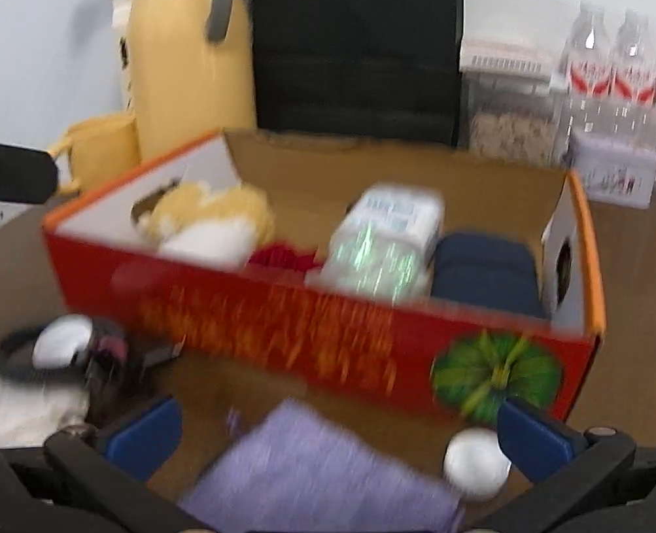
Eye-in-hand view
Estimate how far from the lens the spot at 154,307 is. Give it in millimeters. 265mm
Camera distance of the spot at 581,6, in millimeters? 482mm
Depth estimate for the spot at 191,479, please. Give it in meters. 0.203m
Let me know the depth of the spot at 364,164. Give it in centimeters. 41.9cm
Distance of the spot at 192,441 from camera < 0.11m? No
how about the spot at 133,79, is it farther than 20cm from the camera Yes
